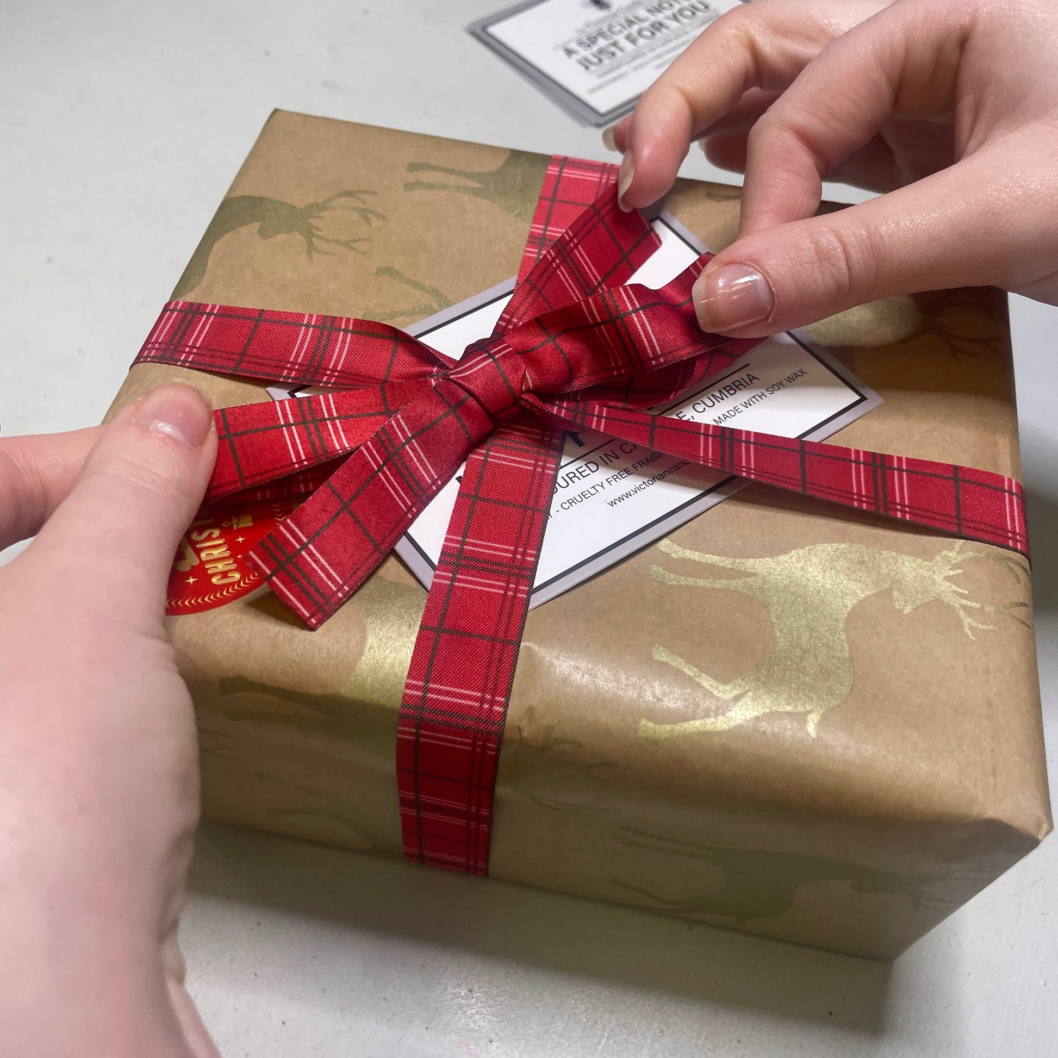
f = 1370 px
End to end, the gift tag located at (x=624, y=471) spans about 11.3 cm.
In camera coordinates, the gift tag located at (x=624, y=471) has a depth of 31.7 cm.
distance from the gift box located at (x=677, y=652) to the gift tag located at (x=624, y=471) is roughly 4.6 cm
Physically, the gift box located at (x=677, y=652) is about 22.4 cm in length.
